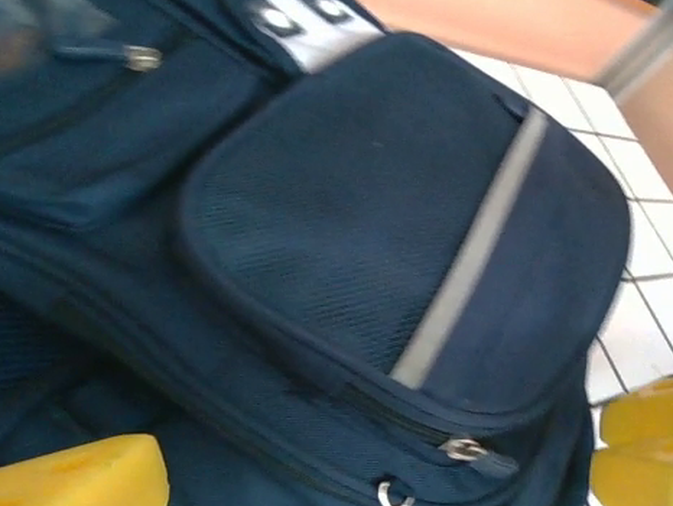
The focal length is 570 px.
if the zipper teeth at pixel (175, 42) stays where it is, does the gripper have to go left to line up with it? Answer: Yes
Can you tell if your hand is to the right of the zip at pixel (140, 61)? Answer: Yes
